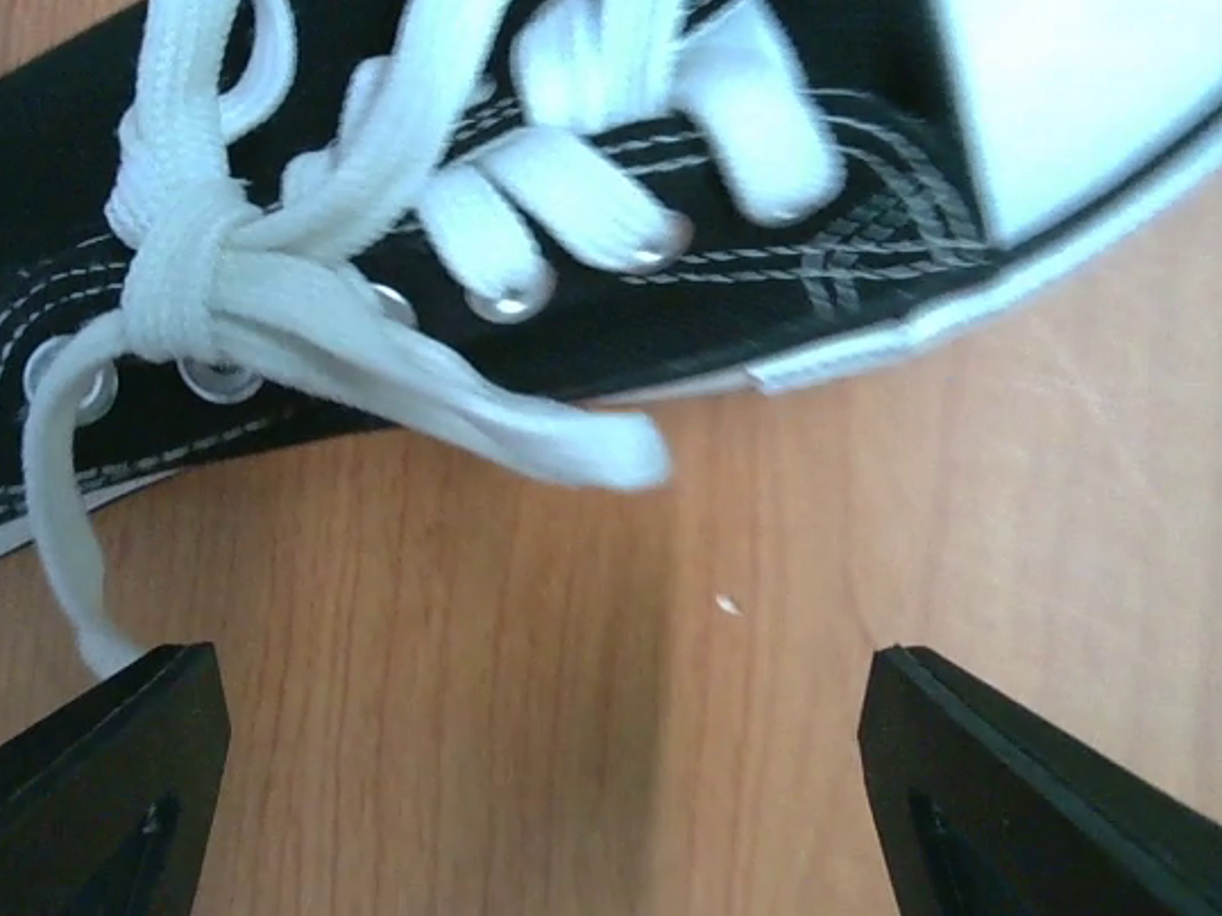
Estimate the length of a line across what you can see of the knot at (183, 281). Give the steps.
Physical size ~ 2.0 cm
Edges: (163, 359), (211, 180)
Apparent size = sqrt((211 - 163)**2 + (359 - 180)**2) = 185 px
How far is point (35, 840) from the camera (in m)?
0.065
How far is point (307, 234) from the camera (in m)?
0.094
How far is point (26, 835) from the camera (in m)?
0.064
